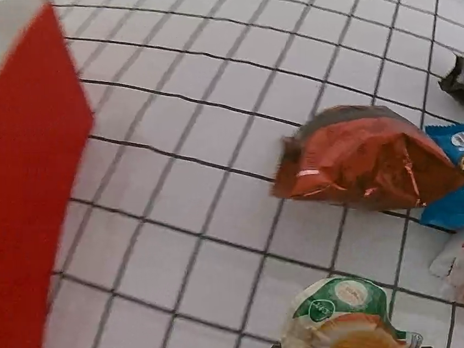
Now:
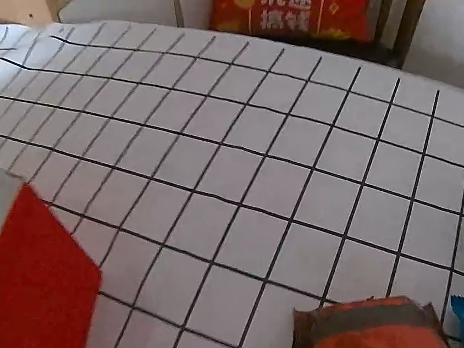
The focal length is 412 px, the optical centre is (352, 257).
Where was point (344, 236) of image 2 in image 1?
[324, 81]
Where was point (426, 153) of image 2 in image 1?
[395, 28]
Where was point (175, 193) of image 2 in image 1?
[167, 54]
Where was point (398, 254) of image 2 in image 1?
[374, 96]
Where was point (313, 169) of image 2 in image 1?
[293, 33]
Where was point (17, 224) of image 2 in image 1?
[37, 34]
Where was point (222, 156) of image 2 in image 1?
[209, 27]
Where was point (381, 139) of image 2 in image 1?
[354, 16]
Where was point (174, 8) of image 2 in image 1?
out of view
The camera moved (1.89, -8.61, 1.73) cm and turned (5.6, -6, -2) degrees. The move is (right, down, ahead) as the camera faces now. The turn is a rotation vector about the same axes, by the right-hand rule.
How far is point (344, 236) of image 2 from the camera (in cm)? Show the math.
Same point in image 1: (324, 81)
Lens distortion: too large to triangulate
Estimated depth ≈ 27.6 cm
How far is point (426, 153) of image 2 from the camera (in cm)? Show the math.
Same point in image 1: (395, 28)
Lens distortion: too large to triangulate
Estimated depth ≈ 31.8 cm
